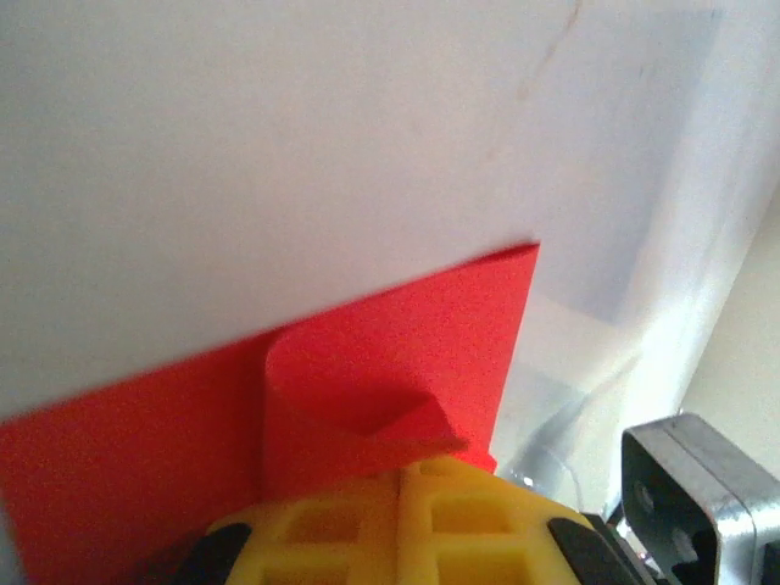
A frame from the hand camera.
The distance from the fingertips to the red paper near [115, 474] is 6 centimetres.
